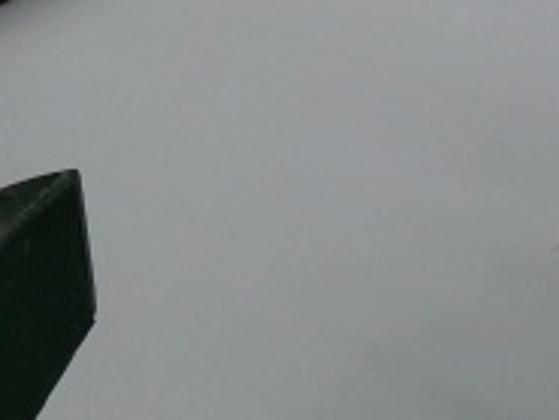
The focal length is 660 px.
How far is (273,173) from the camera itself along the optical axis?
1.003 feet

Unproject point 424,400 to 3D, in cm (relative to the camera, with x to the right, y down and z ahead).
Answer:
(4.7, 6.1, 21.4)

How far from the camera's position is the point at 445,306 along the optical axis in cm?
23.8

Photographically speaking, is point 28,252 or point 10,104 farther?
point 10,104

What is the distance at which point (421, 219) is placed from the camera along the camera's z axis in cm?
27.1

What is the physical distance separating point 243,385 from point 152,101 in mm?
190

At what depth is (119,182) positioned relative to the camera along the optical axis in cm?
31.8

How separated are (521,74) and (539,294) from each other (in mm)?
145

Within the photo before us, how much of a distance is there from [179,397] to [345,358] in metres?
0.057

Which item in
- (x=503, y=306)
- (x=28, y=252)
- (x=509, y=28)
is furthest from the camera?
(x=509, y=28)

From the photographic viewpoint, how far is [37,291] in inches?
3.22

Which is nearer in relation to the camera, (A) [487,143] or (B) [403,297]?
(B) [403,297]

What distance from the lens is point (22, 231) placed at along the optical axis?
79 mm

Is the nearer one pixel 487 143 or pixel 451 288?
pixel 451 288

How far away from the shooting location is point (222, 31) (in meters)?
0.411

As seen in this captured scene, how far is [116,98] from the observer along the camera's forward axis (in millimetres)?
373

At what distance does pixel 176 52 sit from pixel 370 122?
5.61 inches

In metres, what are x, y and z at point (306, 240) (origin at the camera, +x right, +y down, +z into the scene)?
(0.012, 0.012, 0.272)

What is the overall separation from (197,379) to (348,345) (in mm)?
53

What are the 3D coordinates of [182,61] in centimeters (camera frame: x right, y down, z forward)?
(-5.7, -8.8, 39.2)

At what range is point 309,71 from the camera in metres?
0.364

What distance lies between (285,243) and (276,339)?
46 millimetres

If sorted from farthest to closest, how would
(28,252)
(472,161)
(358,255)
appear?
(472,161) > (358,255) > (28,252)
